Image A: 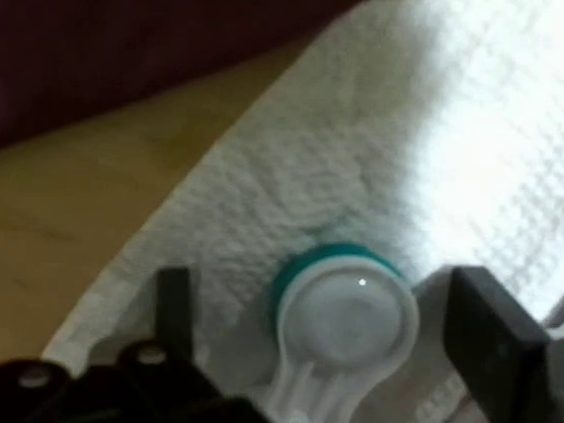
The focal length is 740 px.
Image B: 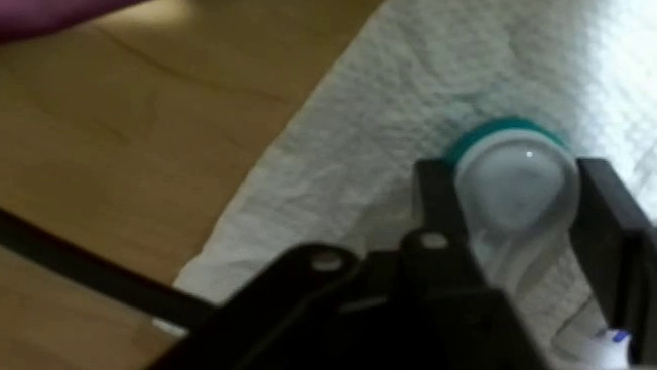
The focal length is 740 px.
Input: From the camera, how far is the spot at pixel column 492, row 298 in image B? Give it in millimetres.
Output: 103 mm.
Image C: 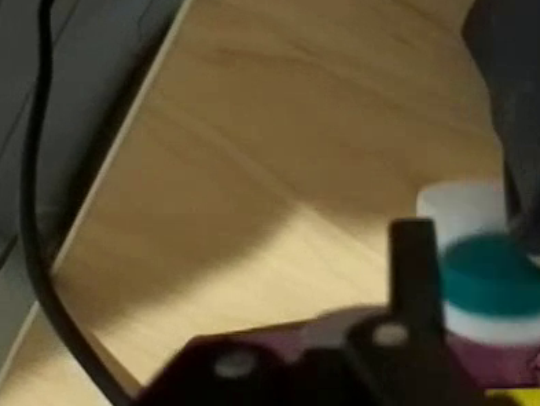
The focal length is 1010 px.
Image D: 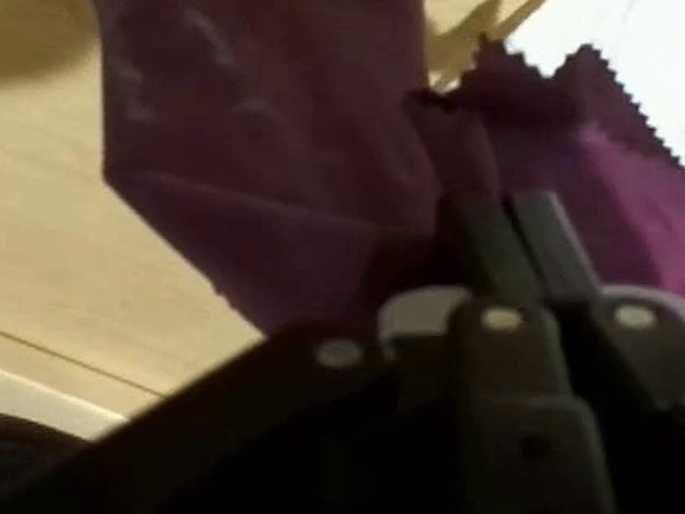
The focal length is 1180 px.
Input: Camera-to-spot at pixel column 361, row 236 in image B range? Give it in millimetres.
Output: 184 mm.
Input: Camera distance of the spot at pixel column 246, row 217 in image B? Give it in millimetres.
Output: 183 mm.
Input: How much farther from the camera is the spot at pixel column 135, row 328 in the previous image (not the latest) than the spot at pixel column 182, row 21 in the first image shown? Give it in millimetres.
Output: 198 mm.
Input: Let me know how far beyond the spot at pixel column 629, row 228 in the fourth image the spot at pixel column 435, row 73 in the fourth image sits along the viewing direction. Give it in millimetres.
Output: 176 mm.
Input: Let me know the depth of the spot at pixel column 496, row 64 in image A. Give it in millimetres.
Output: 160 mm.
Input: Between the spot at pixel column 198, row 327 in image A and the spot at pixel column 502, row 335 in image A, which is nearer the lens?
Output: The spot at pixel column 502, row 335 in image A.
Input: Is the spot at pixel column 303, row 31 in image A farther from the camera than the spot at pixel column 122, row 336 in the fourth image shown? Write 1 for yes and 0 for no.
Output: 0
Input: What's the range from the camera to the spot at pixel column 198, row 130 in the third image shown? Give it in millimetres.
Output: 303 mm.
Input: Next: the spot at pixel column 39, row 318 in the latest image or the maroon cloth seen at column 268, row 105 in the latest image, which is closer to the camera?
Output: The maroon cloth seen at column 268, row 105 in the latest image.
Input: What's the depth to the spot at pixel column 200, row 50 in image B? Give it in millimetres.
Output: 169 mm.
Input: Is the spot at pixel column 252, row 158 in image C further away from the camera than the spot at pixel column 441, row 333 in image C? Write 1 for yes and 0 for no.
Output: 1
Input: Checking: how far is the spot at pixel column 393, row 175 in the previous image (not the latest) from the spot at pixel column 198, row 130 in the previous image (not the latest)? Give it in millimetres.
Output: 59 mm.
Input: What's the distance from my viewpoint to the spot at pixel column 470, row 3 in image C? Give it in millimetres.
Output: 266 mm.
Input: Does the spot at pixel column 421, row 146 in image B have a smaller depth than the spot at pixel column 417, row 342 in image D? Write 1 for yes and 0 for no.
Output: 0
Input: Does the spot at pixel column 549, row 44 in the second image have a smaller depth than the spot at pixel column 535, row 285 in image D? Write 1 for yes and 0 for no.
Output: 0
